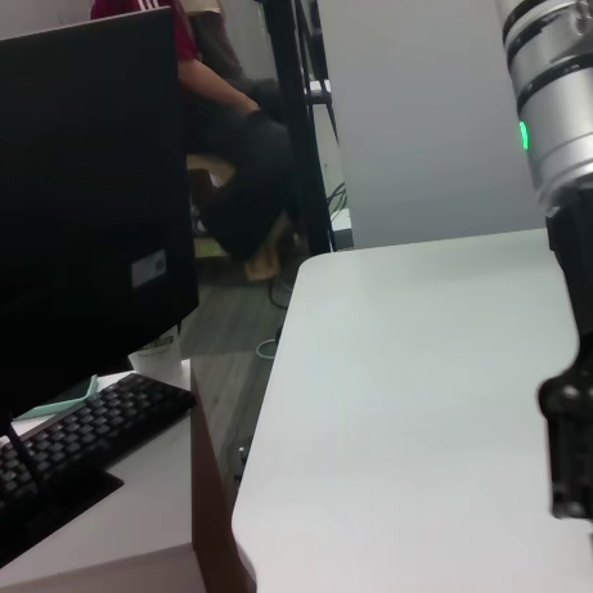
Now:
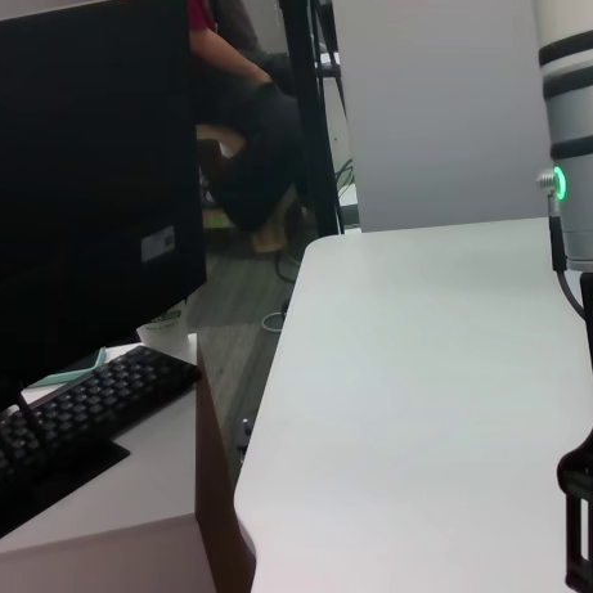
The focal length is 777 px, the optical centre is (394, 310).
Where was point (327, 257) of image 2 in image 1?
[321, 274]
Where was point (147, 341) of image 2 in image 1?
[139, 368]
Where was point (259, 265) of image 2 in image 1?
[252, 293]
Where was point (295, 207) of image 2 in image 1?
[287, 234]
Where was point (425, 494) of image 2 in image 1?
[431, 509]
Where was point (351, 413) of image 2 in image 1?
[351, 429]
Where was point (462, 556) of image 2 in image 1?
[473, 572]
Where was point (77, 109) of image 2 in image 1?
[63, 132]
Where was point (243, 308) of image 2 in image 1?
[237, 336]
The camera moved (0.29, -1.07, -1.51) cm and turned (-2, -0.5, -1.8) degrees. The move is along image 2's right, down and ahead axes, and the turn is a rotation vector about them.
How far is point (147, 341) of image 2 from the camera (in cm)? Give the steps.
Same point in image 1: (139, 368)
Lens distortion: small
Without the rotation = (139, 368) rotated by (2, 0.5, 1.8) degrees = (146, 333)
Shift in y = 333 − 341 = -8 px, too small to triangulate
Estimated depth ≈ 103.5 cm
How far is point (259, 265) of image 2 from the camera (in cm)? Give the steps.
Same point in image 1: (252, 293)
Lens distortion: small
Without the rotation = (252, 293) rotated by (2, 0.5, 1.8) degrees = (260, 262)
Shift in y = 262 − 265 = -3 px, too small to triangulate
Estimated depth ≈ 250.6 cm
